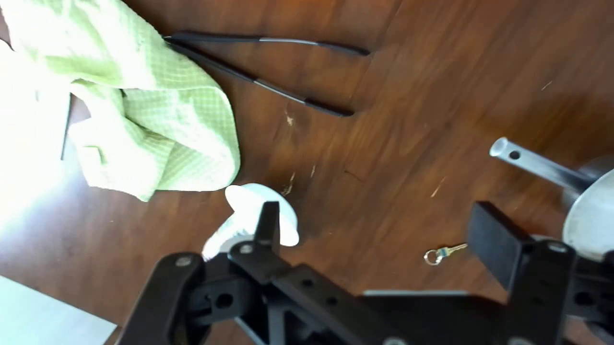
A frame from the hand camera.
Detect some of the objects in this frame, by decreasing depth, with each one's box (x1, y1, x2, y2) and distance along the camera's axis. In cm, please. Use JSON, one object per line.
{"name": "white paper sheet", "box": [0, 276, 116, 345], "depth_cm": 74.3}
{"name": "small key", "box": [424, 243, 468, 266], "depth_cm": 59.6}
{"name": "green checkered cloth", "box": [0, 0, 240, 201], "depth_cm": 51.9}

